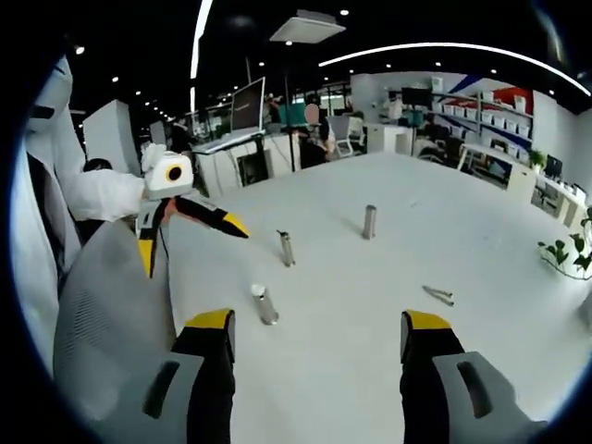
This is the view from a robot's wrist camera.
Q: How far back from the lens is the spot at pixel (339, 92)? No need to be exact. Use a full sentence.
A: The spot at pixel (339, 92) lies at roughly 4.98 metres from the camera.
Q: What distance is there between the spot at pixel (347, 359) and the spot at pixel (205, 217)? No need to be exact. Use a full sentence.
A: The vector from the spot at pixel (347, 359) to the spot at pixel (205, 217) has a length of 0.28 metres.
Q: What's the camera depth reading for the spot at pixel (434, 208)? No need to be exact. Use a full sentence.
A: From the lens, the spot at pixel (434, 208) is about 0.45 metres away.
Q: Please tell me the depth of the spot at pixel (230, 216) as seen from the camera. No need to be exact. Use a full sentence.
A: Seen from the camera, the spot at pixel (230, 216) lies at a depth of 0.29 metres.
